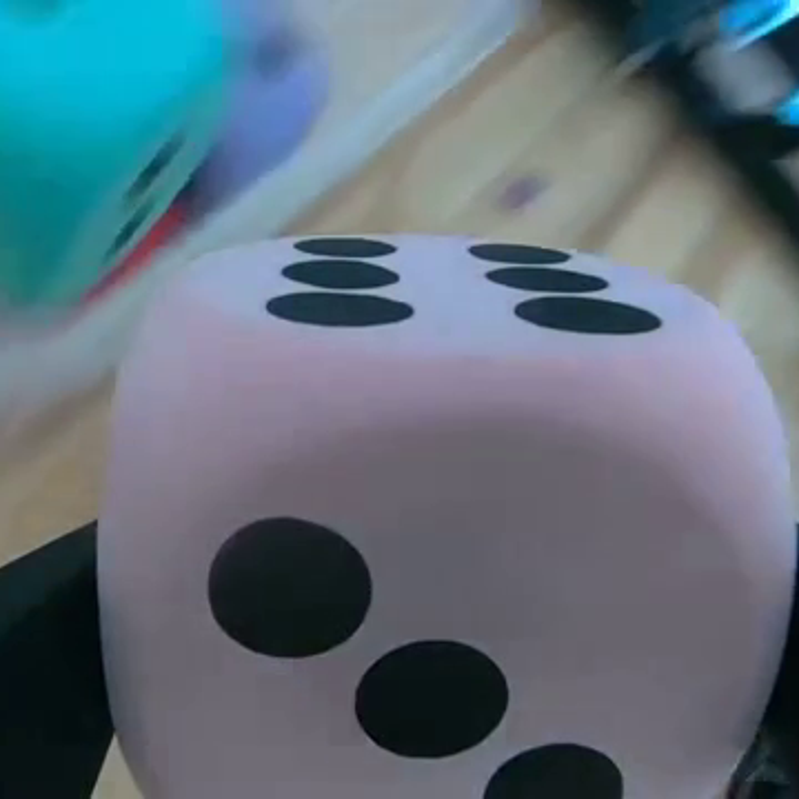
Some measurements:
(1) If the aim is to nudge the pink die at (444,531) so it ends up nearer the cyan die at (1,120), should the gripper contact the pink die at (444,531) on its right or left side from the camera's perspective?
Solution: right
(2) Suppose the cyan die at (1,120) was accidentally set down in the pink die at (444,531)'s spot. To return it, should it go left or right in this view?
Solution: left
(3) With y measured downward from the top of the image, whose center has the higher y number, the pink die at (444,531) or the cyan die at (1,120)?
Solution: the pink die
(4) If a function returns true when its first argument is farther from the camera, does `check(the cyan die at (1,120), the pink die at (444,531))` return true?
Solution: yes
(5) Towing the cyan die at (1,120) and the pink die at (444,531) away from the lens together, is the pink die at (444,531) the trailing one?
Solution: yes
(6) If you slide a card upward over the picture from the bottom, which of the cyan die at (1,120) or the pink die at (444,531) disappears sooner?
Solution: the pink die
